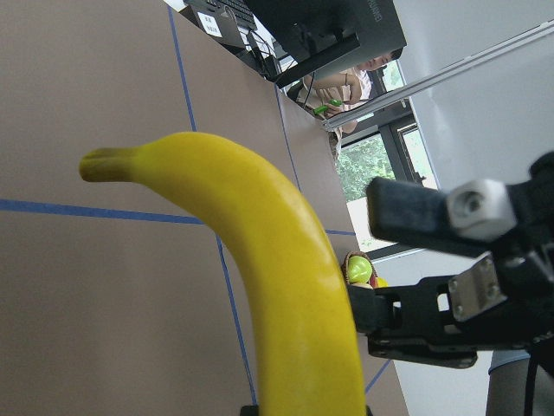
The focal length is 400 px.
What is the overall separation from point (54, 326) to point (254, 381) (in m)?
0.321

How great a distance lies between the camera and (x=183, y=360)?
1.548 ft

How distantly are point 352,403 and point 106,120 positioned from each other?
45.5 centimetres

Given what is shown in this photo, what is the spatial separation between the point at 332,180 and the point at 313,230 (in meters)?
1.155

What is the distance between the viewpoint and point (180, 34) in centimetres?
70.5

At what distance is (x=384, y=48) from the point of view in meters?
1.262

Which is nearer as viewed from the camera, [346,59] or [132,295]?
[132,295]

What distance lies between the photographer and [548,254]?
0.133m

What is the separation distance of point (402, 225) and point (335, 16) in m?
1.074

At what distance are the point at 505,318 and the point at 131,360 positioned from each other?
0.355m

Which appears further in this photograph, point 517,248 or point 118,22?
point 118,22

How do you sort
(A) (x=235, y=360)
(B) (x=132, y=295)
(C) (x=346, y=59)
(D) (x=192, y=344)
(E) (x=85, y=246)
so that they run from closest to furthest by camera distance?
(E) (x=85, y=246) < (B) (x=132, y=295) < (D) (x=192, y=344) < (A) (x=235, y=360) < (C) (x=346, y=59)

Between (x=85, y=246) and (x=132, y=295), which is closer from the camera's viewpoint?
(x=85, y=246)

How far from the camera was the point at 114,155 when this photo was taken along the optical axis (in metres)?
0.215

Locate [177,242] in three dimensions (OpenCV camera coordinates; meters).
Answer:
(-0.130, 0.043, 0.529)

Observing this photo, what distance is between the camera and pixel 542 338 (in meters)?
0.183

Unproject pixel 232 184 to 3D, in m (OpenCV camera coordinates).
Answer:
(-0.017, -0.010, 0.157)

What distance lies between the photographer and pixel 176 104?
0.626 metres

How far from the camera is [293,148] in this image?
104.6 centimetres

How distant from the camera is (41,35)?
0.433 metres

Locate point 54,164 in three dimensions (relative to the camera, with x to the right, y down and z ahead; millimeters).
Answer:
(-221, -45, 399)

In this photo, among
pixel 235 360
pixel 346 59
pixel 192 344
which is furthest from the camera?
pixel 346 59
